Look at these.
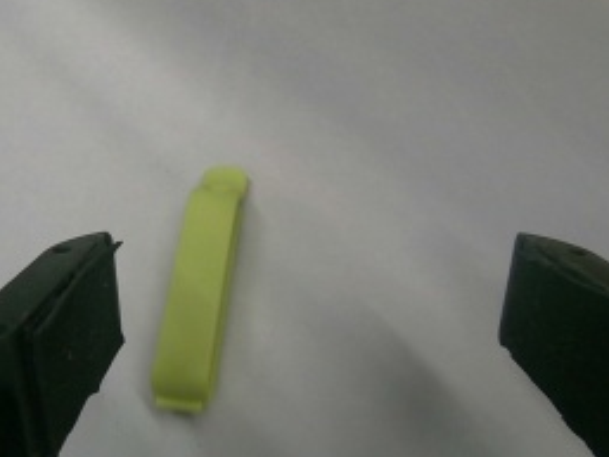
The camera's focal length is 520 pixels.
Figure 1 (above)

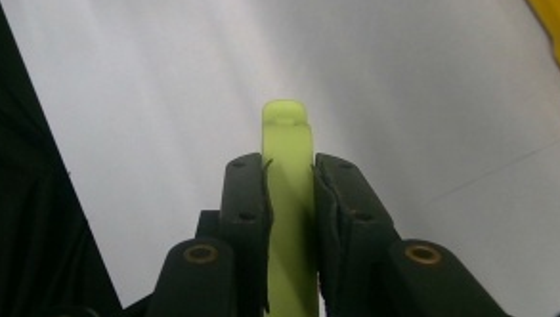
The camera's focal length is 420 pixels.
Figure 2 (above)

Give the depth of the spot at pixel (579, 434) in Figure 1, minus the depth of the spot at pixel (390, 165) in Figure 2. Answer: -196 millimetres
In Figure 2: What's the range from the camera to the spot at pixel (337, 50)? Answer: roughly 288 millimetres
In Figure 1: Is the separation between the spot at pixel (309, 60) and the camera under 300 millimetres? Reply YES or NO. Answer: YES
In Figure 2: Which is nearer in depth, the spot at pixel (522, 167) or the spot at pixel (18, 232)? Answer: the spot at pixel (522, 167)
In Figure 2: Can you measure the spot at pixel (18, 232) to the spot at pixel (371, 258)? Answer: roughly 344 millimetres
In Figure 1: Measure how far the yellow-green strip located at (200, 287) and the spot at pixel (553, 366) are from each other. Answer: roughly 74 millimetres
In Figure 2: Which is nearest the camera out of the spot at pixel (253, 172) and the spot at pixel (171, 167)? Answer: the spot at pixel (253, 172)
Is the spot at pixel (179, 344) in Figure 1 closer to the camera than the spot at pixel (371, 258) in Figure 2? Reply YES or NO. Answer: NO
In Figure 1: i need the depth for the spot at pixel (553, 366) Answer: roughly 85 millimetres
